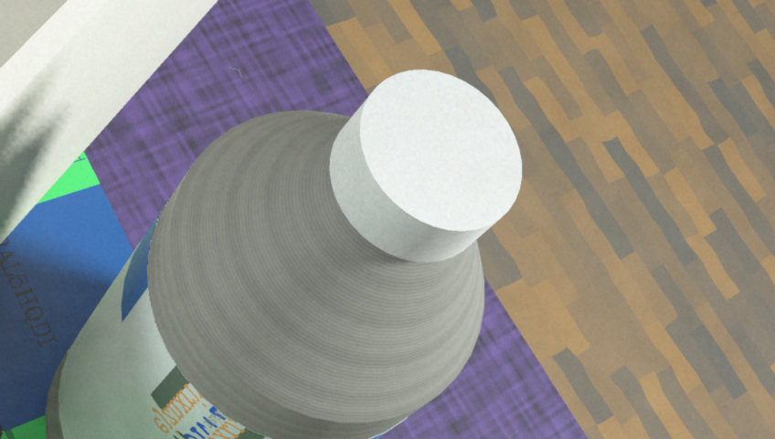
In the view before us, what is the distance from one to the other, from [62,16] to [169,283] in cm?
5.2

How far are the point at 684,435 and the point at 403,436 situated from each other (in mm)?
876

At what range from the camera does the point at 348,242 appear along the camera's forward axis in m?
0.24

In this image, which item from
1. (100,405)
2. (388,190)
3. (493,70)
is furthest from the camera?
(493,70)

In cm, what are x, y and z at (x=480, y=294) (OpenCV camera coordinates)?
(1.8, 1.5, 27.3)

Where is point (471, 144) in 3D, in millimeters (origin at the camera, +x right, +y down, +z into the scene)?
(14, -13, 235)

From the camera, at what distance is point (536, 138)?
4.217 ft

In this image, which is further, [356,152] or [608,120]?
[608,120]

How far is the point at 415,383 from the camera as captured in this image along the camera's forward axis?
0.26 metres

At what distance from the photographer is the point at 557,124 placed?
1303 mm

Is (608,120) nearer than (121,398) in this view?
No

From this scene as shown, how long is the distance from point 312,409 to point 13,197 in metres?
0.11

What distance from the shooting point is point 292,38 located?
0.43 metres

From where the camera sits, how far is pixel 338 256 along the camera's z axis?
24.0 centimetres

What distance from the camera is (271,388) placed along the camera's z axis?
0.25 metres

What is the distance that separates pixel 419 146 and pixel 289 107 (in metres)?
0.19

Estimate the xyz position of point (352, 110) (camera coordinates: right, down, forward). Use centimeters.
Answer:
(-1.1, -3.3, 42.4)

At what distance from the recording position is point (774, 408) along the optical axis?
126.8cm

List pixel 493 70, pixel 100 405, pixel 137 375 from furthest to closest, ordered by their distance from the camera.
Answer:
pixel 493 70, pixel 100 405, pixel 137 375

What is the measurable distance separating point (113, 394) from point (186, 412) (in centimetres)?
2.9

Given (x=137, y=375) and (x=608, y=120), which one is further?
(x=608, y=120)

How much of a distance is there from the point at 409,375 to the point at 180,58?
179 millimetres

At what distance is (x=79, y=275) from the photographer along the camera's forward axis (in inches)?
14.30
